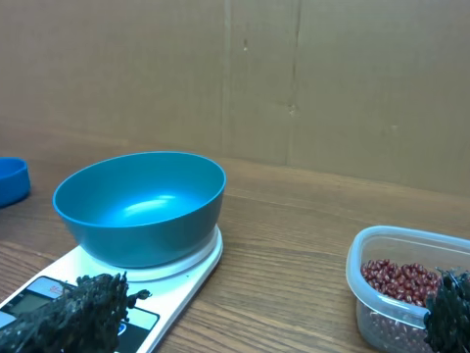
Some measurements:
side offset the white scale at 172,280 (cm; use signs: + is right): -11.1
gripper advance to level with the white scale at 172,280 (cm): 17.3
the deep round teal-blue bowl at 138,204 distance from viewpoint (cm): 40.2
TCP lateral offset to the deep round teal-blue bowl at 138,204 (cm; use signs: + is right): -18.4
